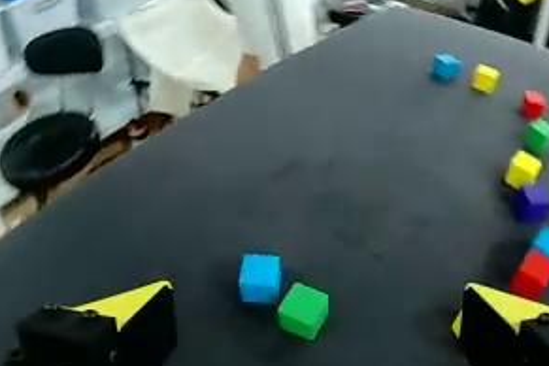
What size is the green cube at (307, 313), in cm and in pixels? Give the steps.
True span ~ 3.5 cm
Endpoints: (283, 301), (324, 322)
Span in the image = sqrt((324 - 283)**2 + (322 - 301)**2) = 46 px
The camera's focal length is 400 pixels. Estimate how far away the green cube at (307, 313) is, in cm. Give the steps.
Distance = focal length * true span / span in the image = 400 * 3.5 / 46 = 30.4 cm
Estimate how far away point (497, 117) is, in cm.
53.9
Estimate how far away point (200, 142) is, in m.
0.494
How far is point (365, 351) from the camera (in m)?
0.281
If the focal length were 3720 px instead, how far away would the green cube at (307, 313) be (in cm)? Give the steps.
Distance = focal length * true span / span in the image = 3720 * 3.5 / 46 = 283.0 cm
